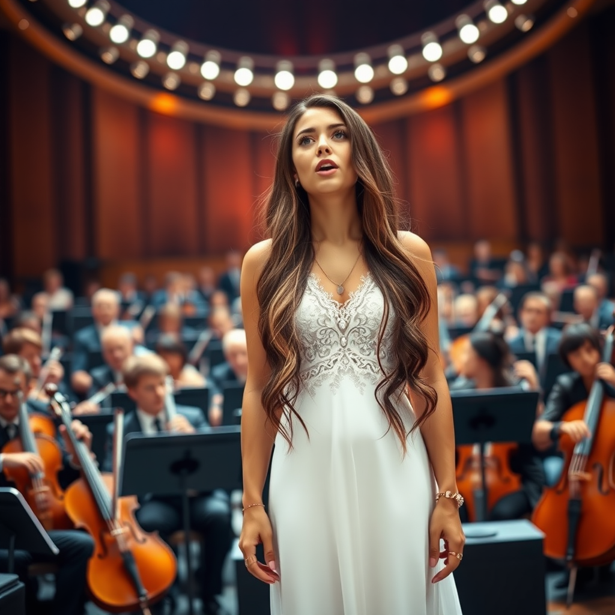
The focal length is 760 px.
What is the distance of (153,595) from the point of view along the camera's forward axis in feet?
9.78

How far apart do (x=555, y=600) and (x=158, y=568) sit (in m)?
1.65

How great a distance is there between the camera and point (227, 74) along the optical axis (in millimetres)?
11398

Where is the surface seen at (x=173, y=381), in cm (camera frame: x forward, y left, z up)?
(471, 83, -46)

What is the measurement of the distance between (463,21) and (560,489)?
8.38 m

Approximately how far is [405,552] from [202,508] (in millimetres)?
2114

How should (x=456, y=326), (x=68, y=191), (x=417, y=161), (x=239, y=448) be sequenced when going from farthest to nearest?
1. (x=417, y=161)
2. (x=68, y=191)
3. (x=456, y=326)
4. (x=239, y=448)

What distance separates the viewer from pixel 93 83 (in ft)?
36.0

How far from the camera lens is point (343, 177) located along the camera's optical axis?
5.34 ft

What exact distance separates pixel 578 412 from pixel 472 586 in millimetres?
999

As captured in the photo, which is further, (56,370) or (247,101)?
(247,101)

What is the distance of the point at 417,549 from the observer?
1527 mm

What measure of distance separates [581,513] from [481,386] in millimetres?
920

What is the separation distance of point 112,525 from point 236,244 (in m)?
10.7

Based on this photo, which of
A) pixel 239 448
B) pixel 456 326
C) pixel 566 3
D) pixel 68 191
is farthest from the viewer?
pixel 68 191

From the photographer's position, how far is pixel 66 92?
36.4ft

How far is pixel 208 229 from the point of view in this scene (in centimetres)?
1347

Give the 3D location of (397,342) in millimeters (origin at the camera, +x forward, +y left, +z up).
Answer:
(1595, -188, -74)

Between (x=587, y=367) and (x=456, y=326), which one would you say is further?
(x=456, y=326)

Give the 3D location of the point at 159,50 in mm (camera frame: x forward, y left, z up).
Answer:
(10469, 2040, 3538)

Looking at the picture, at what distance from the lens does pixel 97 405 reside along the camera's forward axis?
453 centimetres

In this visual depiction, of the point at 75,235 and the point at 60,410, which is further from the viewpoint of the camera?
the point at 75,235

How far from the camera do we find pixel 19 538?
2.56m
